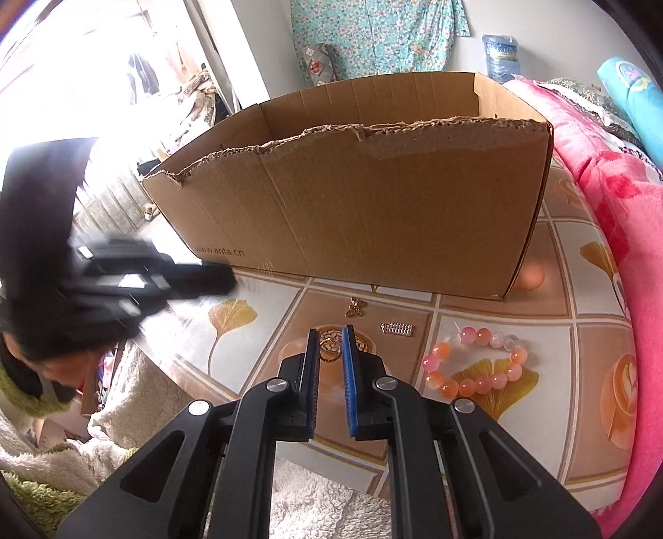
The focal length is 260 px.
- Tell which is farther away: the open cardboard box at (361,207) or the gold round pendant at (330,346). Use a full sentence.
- Comparing the open cardboard box at (361,207) with the gold round pendant at (330,346), the object at greater depth is the gold round pendant.
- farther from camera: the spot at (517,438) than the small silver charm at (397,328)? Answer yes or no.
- No
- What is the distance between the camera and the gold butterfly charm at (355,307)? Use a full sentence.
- In this image, the depth of the gold butterfly charm at (355,307) is roughly 17.1 cm.
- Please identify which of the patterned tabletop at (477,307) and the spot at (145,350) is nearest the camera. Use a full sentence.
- Of the patterned tabletop at (477,307) and the spot at (145,350), the lower depth value goes to the patterned tabletop at (477,307).
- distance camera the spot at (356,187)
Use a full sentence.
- The spot at (356,187) is at a depth of 11.7 cm.
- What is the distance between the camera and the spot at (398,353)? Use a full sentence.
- Seen from the camera, the spot at (398,353) lies at a depth of 14.0 cm.
